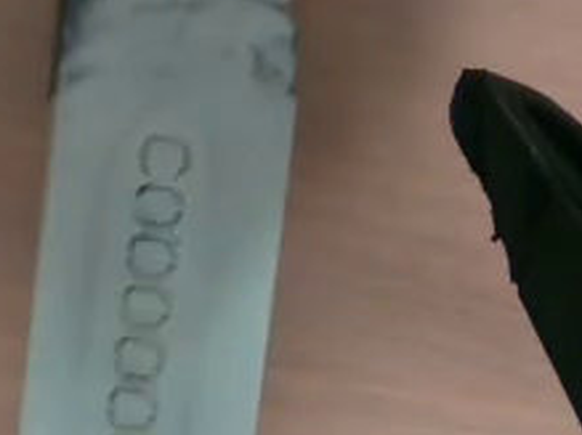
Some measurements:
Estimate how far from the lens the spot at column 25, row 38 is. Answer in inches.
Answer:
around 7in
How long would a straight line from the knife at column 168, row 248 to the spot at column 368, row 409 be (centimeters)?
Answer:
around 6cm
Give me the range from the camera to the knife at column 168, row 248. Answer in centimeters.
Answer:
around 17cm
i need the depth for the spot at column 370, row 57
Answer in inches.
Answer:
around 8in
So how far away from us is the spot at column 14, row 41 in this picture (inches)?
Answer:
around 7in
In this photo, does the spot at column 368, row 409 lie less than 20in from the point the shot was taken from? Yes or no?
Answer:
yes
